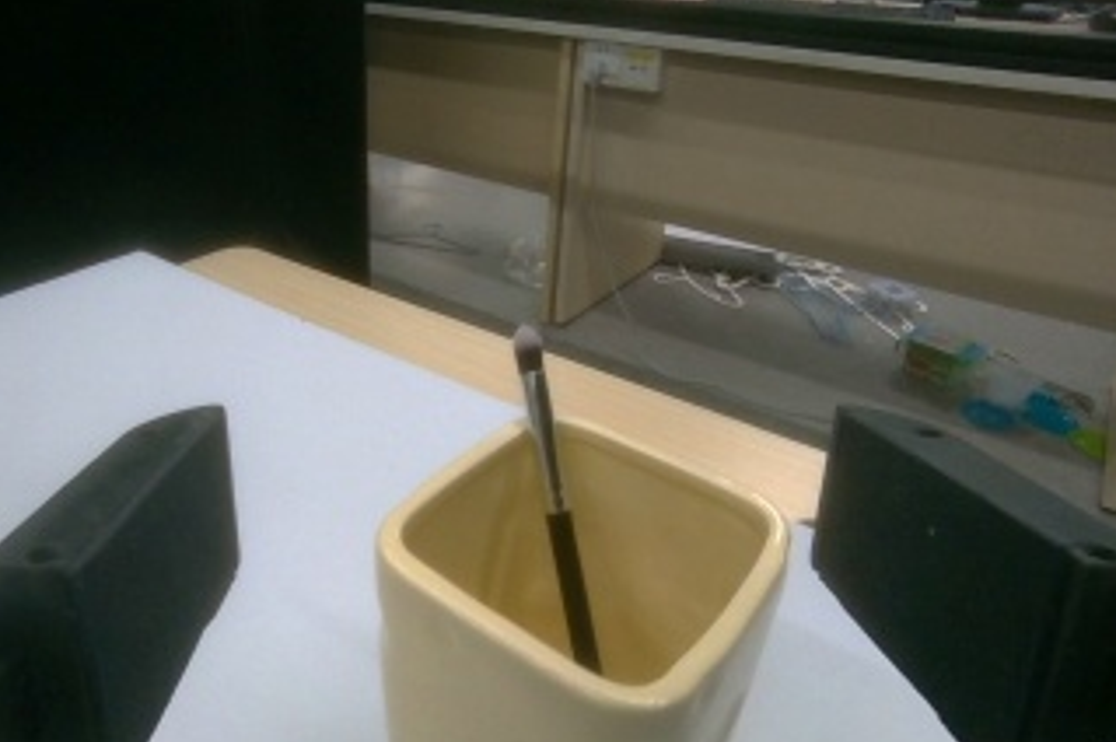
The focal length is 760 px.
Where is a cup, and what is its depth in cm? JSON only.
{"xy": [526, 736], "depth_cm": 16.7}
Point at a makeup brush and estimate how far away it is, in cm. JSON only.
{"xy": [547, 449], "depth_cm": 21.7}
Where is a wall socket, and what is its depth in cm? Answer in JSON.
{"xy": [624, 68], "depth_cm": 139.0}
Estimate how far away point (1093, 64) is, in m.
0.785
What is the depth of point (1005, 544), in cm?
7.0
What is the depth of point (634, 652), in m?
0.241
